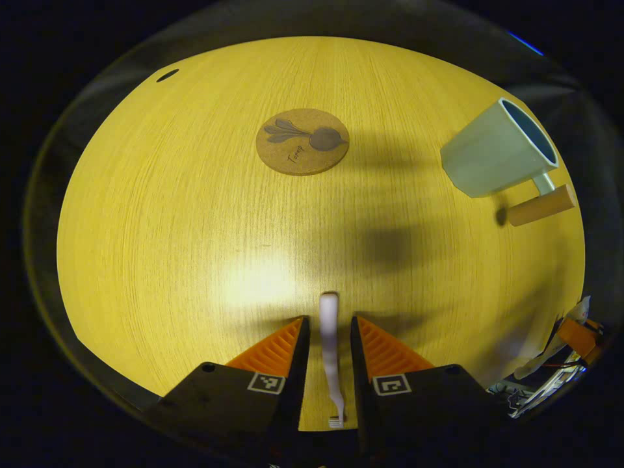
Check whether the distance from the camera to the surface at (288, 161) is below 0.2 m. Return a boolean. true
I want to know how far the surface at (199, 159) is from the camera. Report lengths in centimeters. The camera is 15.8 cm from the surface at (199, 159).
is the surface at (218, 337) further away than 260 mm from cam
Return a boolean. false
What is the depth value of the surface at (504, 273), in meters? 0.149 m or so.
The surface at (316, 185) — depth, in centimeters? Estimated at 15.8 cm.
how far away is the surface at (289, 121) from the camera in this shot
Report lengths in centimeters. The surface at (289, 121) sits about 16.5 cm away.
